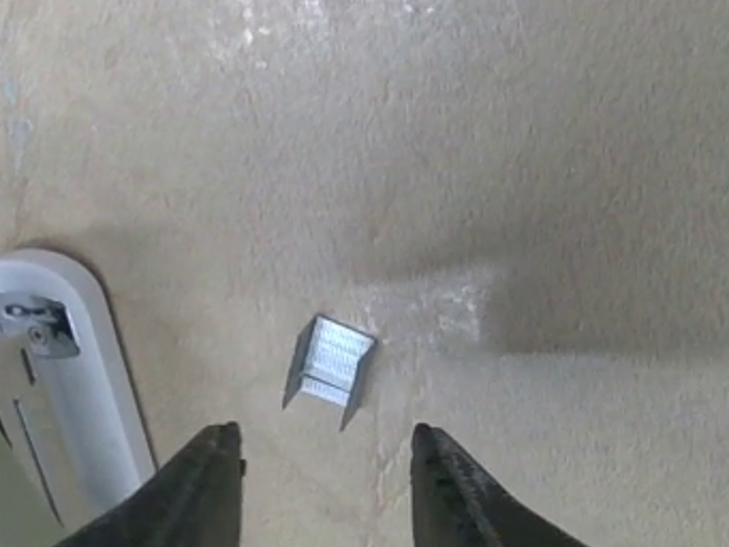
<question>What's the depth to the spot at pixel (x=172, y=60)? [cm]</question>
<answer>15.9 centimetres.</answer>
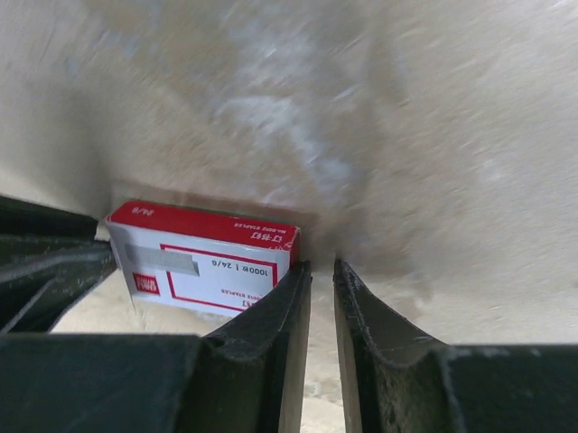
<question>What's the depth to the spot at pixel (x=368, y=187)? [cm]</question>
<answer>12.5 centimetres.</answer>
